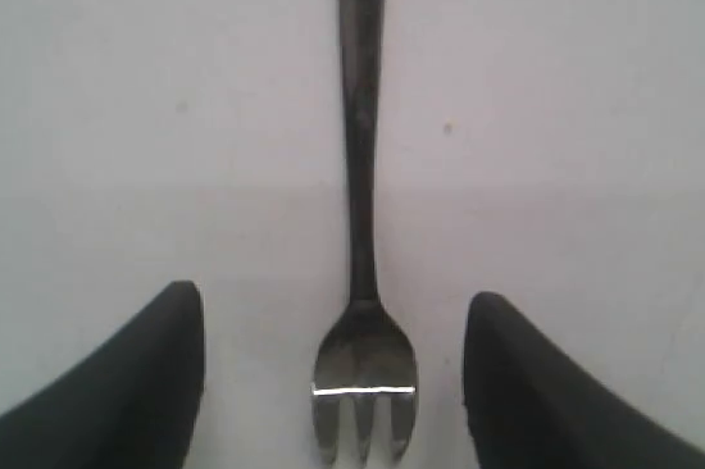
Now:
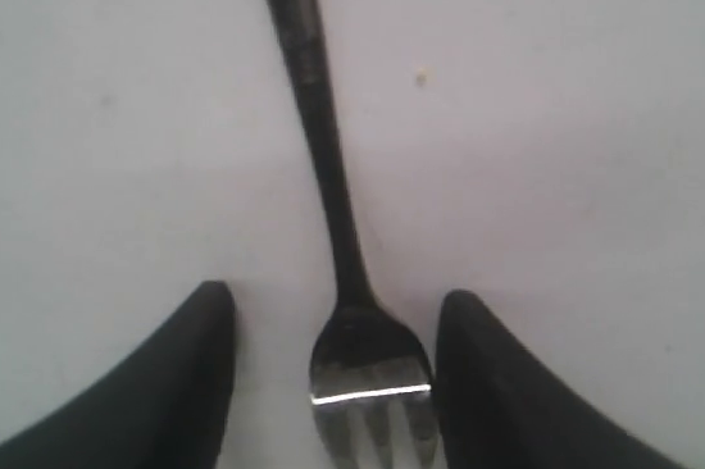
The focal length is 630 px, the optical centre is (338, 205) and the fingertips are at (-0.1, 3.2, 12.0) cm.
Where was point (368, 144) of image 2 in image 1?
[395, 178]
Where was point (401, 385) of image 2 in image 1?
[391, 385]
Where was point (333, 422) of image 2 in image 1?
[326, 413]
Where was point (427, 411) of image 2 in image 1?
[408, 410]
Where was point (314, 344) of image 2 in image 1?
[322, 340]
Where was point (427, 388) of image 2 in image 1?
[411, 390]
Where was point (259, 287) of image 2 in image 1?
[275, 290]
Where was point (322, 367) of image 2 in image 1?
[326, 362]
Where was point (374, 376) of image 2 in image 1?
[370, 374]
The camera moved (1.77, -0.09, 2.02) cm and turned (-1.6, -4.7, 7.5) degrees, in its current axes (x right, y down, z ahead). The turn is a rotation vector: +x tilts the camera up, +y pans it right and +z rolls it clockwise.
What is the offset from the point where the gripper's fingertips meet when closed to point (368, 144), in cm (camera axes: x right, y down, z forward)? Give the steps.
In image 1: (395, 178)
Lens distortion: small
With the camera's turn undone = (395, 178) rotated by (1.6, 4.7, -7.5) degrees = (442, 149)
Parallax in x = 442 - 368 = 74 px
Pixels from centre = 442 - 338 = 104 px
Depth = (focal length * move right - pixels from centre * move ahead) / parallax = (630 * 1.77 - 104 * 2.02) / 74 = (1115.1 - 210.08) / 74 = 905.02 / 74 = 12.2 cm
Right of the camera = (x - centre x) * depth / focal length = (368 - 338) * 12.2 / 630 = 0.6 cm
Down from the camera = (y - centre y) * depth / focal length = (144 - 205) * 12.2 / 630 = -1.2 cm
Offset = (right, down, depth) - fingertips = (0.6, -1.2, 12.2) - (-0.1, 3.2, 12.0) = (0.7, -4.4, 0.2) cm
Would closing now pinch that exact spot? no
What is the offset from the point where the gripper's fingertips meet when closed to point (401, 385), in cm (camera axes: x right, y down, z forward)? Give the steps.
In image 1: (391, 385)
Lens distortion: small
With the camera's turn undone = (391, 385) rotated by (1.6, 4.7, -7.5) degrees = (465, 356)
Parallax in x = 465 - 401 = 64 px
Pixels from centre = 465 - 338 = 127 px
Depth = (focal length * move right - pixels from centre * move ahead) / parallax = (630 * 1.77 - 127 * 2.02) / 64 = (1115.1 - 256.54) / 64 = 858.56 / 64 = 13.4 cm
Right of the camera = (x - centre x) * depth / focal length = (401 - 338) * 13.4 / 630 = 1.3 cm
Down from the camera = (y - centre y) * depth / focal length = (385 - 205) * 13.4 / 630 = 3.8 cm
Offset = (right, down, depth) - fingertips = (1.3, 3.8, 13.4) - (-0.1, 3.2, 12.0) = (1.4, 0.6, 1.4) cm
Would closing now pinch that exact spot? maybe
